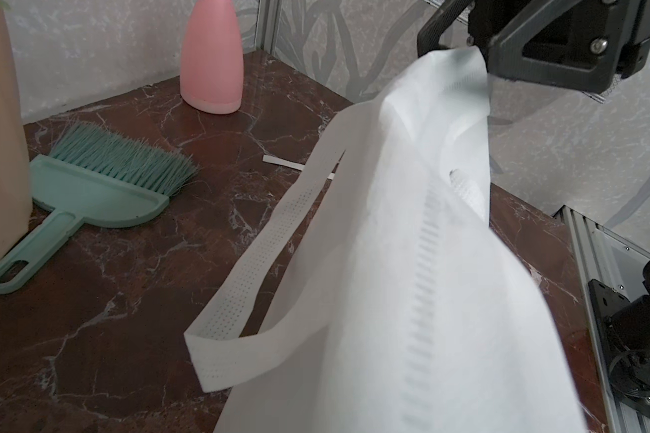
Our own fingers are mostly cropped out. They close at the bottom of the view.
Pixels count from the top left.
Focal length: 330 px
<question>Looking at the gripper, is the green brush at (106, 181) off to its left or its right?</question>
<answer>Easy: left.</answer>
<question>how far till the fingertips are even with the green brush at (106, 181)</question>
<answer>Roughly 25.7cm ahead of the tips.</answer>
